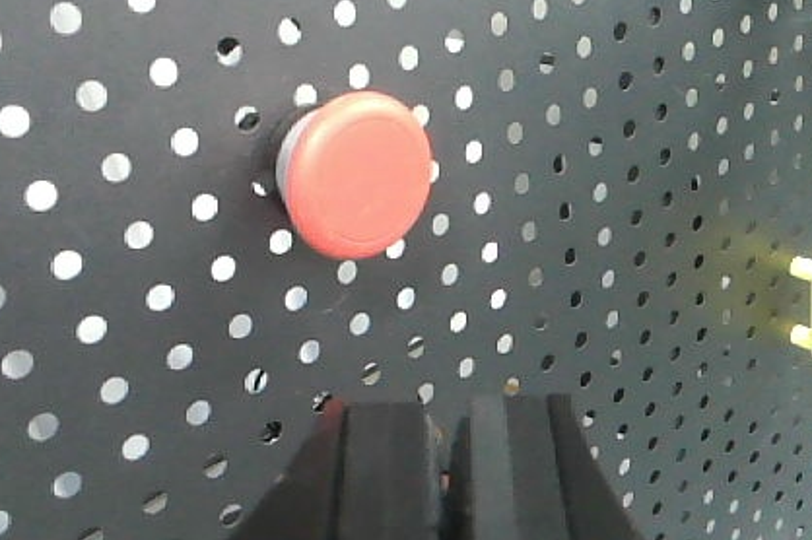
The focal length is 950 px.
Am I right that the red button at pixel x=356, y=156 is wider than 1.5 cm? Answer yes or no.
yes
